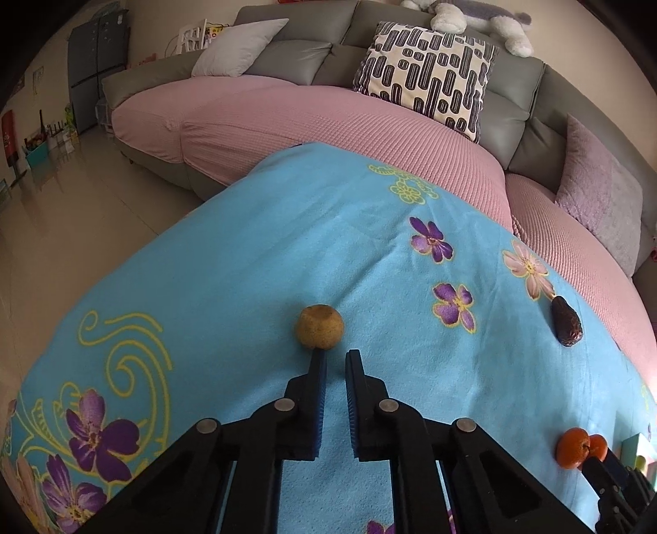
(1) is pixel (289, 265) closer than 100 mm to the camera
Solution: no
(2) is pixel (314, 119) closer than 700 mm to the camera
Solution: yes
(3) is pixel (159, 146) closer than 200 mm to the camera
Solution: no
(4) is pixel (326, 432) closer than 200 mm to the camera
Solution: yes
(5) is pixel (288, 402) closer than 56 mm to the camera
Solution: no
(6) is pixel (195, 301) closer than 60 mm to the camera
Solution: no
